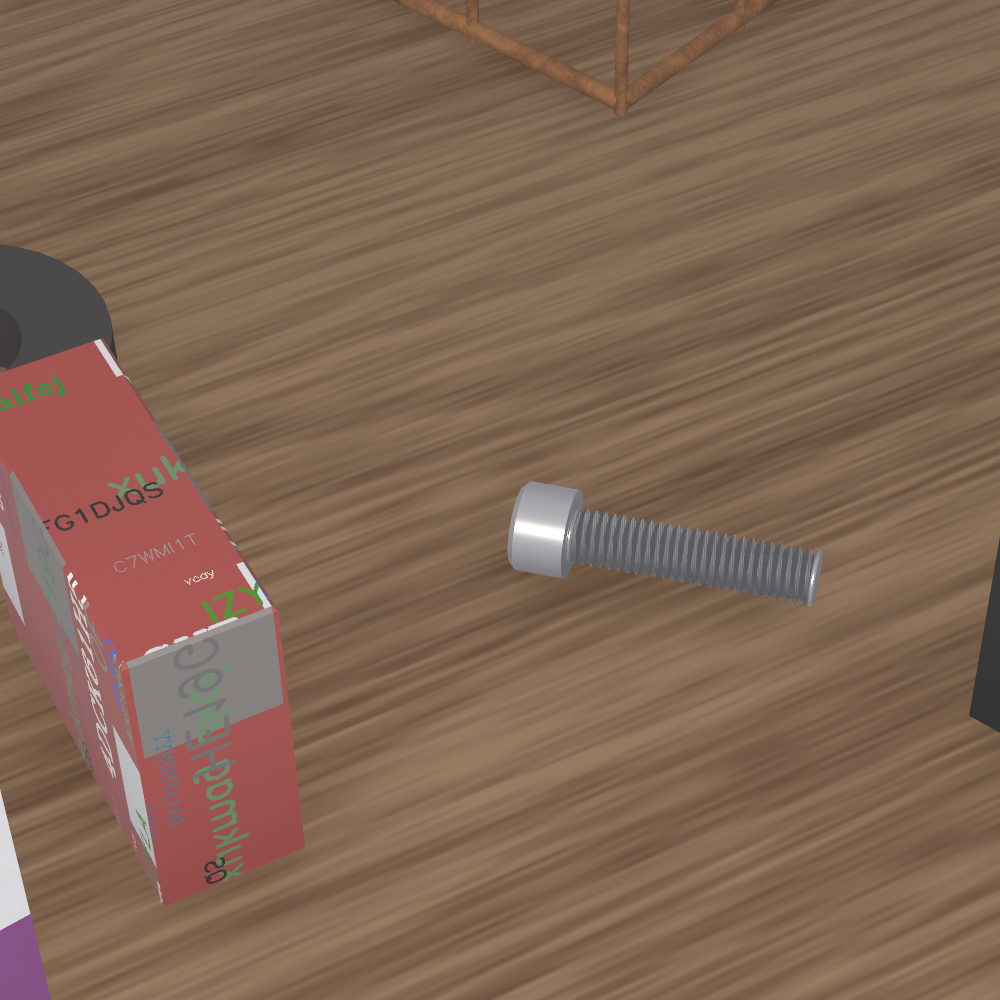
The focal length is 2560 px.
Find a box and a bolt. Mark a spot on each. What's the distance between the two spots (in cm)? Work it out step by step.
Box: pixel (144, 625), depth ≈ 43.2 cm
Bolt: pixel (649, 548), depth ≈ 51.9 cm
Difference in the image plane ≈ 9.1 cm
Depth difference = 51.9 - 43.2 = 8.7 cm
Straight-line distance = √(difference in the image plane² + depth difference²) = √(9.1² + 8.7²) = 12.6 cm
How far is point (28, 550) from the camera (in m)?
0.470
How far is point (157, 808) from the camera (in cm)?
45.3
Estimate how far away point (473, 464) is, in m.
0.556
